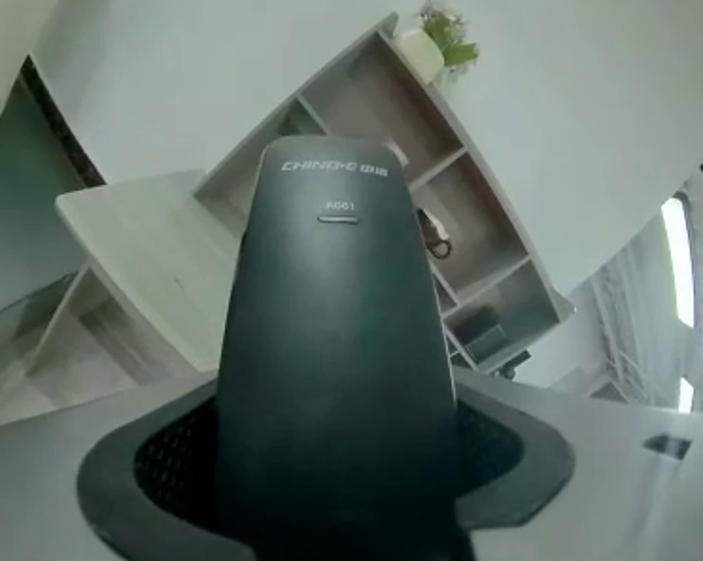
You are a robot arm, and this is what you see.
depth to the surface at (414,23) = 536 mm
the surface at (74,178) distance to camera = 695 mm
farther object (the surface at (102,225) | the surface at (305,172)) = The surface at (102,225)
